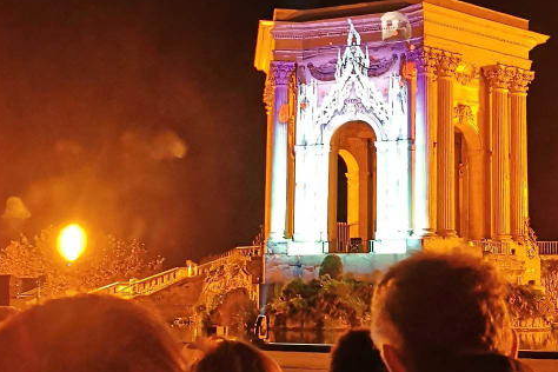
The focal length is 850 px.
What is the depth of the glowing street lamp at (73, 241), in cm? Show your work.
Edge pixels: (72, 224), (72, 262)
Real size ≈ 35.4 cm
Apparent size = 262 − 224 = 38 px
Depth = focal length × real size ÷ apparent size = 850 × 35.4 ÷ 38 = 791.8 cm
